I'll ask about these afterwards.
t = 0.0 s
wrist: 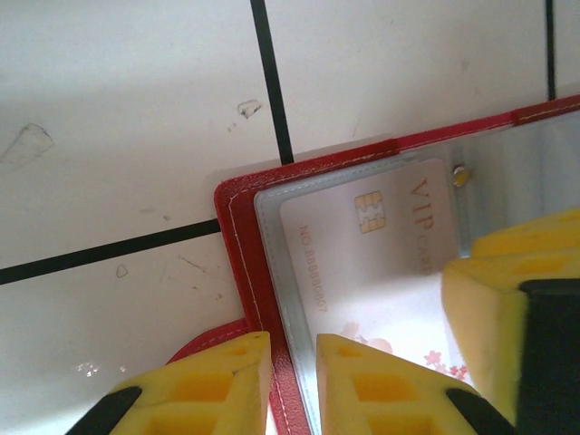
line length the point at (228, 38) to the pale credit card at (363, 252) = 2.8 inches
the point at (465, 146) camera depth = 4.4 inches
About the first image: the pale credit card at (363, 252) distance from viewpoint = 4.2 inches
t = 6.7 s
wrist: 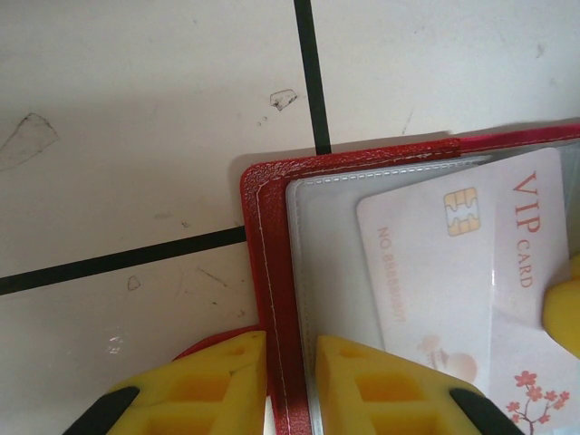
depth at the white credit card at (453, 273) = 3.7 inches
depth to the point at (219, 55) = 3.1 inches
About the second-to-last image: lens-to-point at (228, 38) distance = 3.7 inches
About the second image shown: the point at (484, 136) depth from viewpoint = 3.8 inches
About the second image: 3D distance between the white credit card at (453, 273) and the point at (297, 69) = 2.6 inches
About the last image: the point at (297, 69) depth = 3.3 inches
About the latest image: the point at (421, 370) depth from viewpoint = 2.7 inches
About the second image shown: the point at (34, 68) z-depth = 2.9 inches
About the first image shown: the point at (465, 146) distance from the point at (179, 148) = 3.4 inches
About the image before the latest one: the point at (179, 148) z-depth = 3.8 inches
